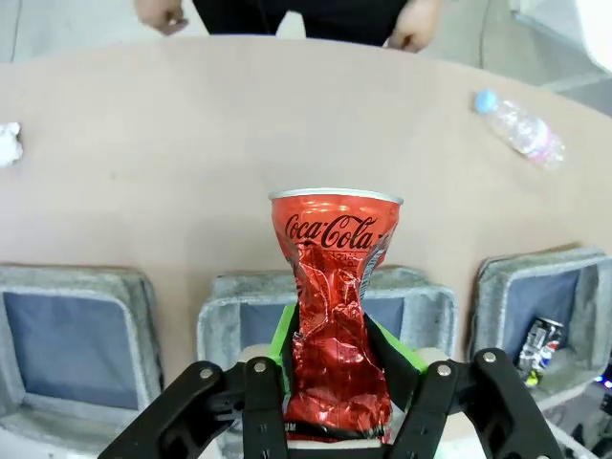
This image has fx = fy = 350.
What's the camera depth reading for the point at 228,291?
343 millimeters
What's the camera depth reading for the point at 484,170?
439 millimeters
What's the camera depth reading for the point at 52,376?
366 millimeters
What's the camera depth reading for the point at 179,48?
358 millimeters
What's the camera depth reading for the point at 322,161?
402 millimeters
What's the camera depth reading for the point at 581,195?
480 millimeters
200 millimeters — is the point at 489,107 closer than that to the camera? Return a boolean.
false
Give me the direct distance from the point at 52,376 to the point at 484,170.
680 millimeters
